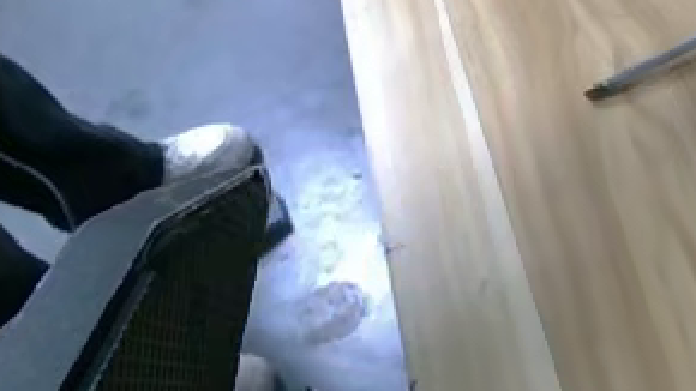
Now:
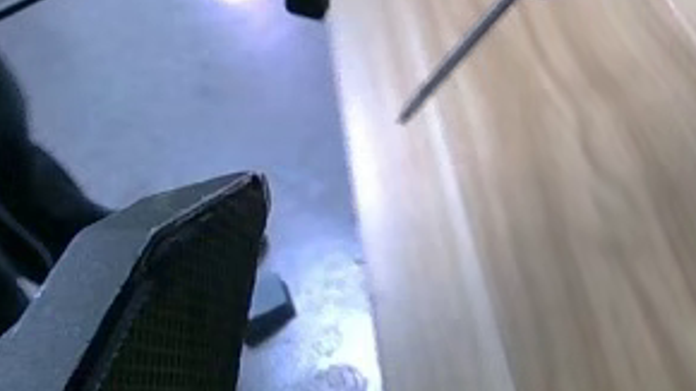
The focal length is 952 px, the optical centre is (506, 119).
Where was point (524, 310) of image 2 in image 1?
[559, 266]
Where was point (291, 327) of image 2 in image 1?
[288, 243]
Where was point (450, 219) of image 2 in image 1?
[472, 160]
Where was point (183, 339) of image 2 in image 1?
on the gripper
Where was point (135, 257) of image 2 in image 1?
on the gripper
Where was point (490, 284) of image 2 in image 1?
[520, 235]
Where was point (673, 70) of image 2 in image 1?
out of view
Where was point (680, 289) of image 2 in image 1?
out of view
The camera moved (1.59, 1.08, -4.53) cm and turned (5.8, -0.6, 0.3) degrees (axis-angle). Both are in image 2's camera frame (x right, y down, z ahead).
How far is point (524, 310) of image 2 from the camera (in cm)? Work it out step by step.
Same point in image 1: (559, 266)
Lens distortion: small
Corrected for the turn = (559, 266) rotated by (-5.8, 0.6, -0.3) degrees = (571, 366)
Parallax in y = 366 - 310 = 56 px
Pixels from centre = 366 - 119 = 247 px
Depth = (focal length * move down - pixels from centre * move ahead) / parallax = (952 * 1.08 - 247 * (-4.53)) / 56 = (1028.16 - (-1118.91)) / 56 = 2147.07 / 56 = 38.3 cm
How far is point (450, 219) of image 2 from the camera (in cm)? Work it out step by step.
Same point in image 1: (472, 160)
Lens distortion: small
Corrected for the turn = (472, 160) rotated by (-5.8, 0.6, -0.3) degrees = (482, 257)
Parallax in y = 257 - 219 = 38 px
Pixels from centre = 257 - 119 = 138 px
Depth = (focal length * move down - pixels from centre * move ahead) / parallax = (952 * 1.08 - 138 * (-4.53)) / 38 = (1028.16 - (-625.14)) / 38 = 1653.3 / 38 = 43.5 cm
